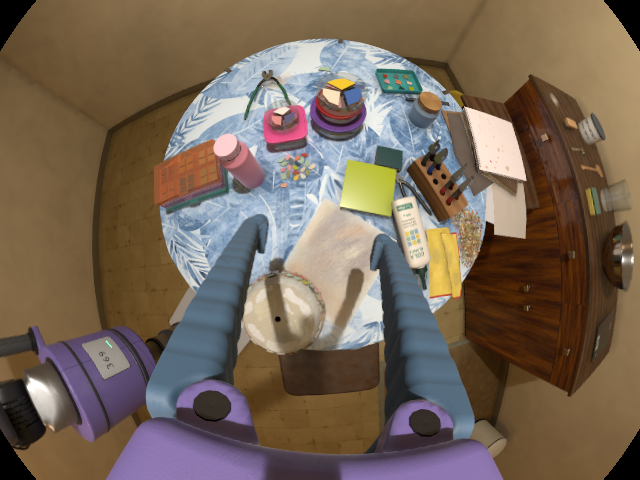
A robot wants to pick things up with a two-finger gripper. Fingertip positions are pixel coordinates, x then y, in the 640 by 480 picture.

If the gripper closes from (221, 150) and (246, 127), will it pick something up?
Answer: No

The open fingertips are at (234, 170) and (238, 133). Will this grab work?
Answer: Yes

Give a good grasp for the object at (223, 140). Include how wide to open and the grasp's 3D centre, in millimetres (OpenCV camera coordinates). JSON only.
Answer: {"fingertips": [[218, 164], [245, 141]], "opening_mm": 75, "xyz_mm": [-188, -186, 428]}

